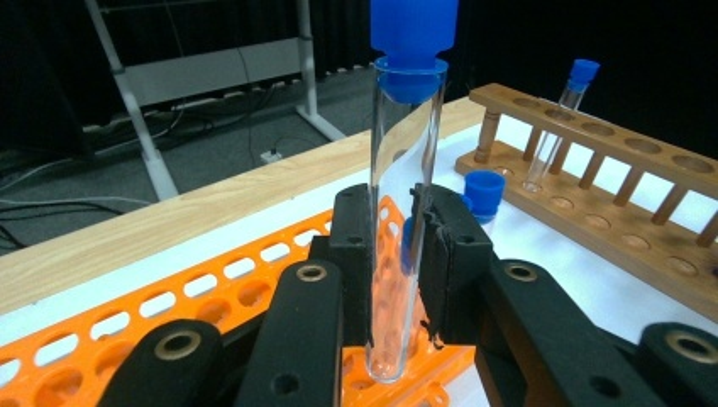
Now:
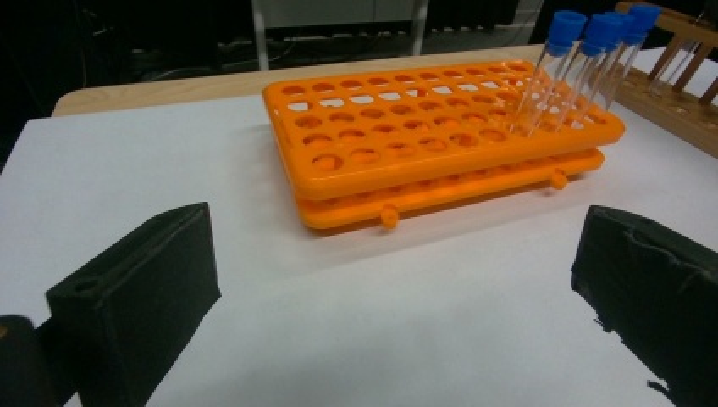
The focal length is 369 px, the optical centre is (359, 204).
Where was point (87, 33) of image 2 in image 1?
out of view
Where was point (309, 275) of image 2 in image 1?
out of view
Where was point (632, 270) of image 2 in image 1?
on the gripper
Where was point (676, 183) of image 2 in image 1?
hidden
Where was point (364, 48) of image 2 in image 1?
[260, 103]
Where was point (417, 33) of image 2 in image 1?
[309, 83]
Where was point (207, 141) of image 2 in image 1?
out of view
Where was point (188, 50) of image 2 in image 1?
[51, 144]
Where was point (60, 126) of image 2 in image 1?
out of view
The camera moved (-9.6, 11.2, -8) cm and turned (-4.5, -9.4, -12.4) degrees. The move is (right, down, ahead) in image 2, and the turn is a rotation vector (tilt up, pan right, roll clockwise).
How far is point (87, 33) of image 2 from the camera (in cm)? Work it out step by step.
In image 1: out of view, so can't triangulate
Estimated depth: about 114.8 cm
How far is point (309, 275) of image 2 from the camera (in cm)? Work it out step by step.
In image 1: out of view, so can't triangulate
Estimated depth: about 21.1 cm
